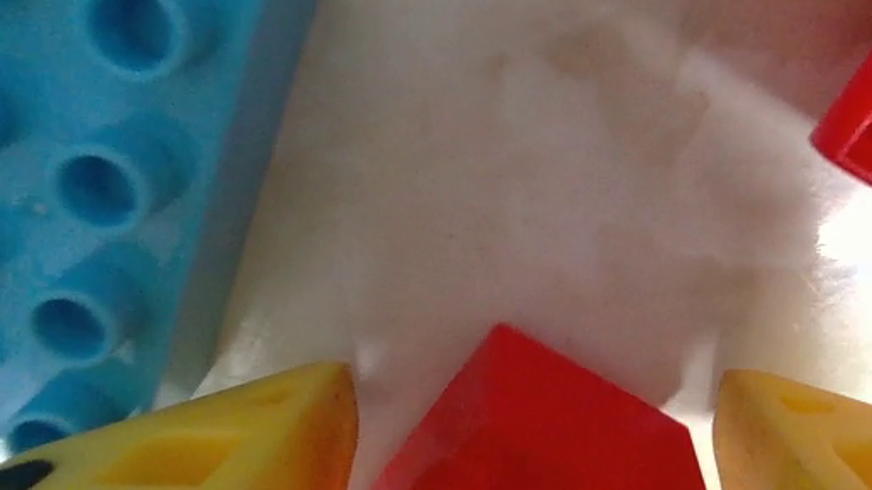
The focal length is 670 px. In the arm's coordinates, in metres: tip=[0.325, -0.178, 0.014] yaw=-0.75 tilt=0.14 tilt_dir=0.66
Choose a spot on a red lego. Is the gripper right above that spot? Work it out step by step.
Red lego: at (543, 465)
Where the gripper would land: (537, 399)
Error right in the image: about 0.000 m
Error up in the image: about 0.008 m (as if seen from straight overhead; perspective puts the point's pixel below the landing spot)
Image right, in the arm's axes = (cos(yaw), sin(yaw)) = (cos(-0.75), sin(-0.75)) = (0.732, -0.682)
Image up, in the arm's axes = (-sin(yaw), cos(yaw)) = (0.682, 0.732)
Move = error right * image right + error up * image up = 0.000 * (0.732, -0.682) + 0.008 * (0.682, 0.732) = (0.005, 0.006) m
Goal = tip + move = (0.325, -0.178) + (0.005, 0.006) = (0.330, -0.172) m
Length of the move = sqrt(0.005^2 + 0.006^2) = 0.008 m
Lined up (within 0.02 m)? 0.008 < 0.02, so yes
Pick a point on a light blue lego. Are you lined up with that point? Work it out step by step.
Light blue lego: at (119, 117)
Where the gripper would land: (537, 399)
Error right in the image: about -0.041 m
Error up in the image: about 0.045 m
Image right, in the arm's axes = (cos(yaw), sin(yaw)) = (cos(-0.75), sin(-0.75)) = (0.732, -0.682)
Image up, in the arm's axes = (-sin(yaw), cos(yaw)) = (0.682, 0.732)
Move = error right * image right + error up * image up = -0.041 * (0.732, -0.682) + 0.045 * (0.682, 0.732) = (0.001, 0.061) m
Goal = tip + move = (0.325, -0.178) + (0.001, 0.061) = (0.326, -0.117) m
Length of the move = sqrt(0.001^2 + 0.061^2) = 0.061 m
Lined up (within 0.02 m)? 0.061 >= 0.02, so no
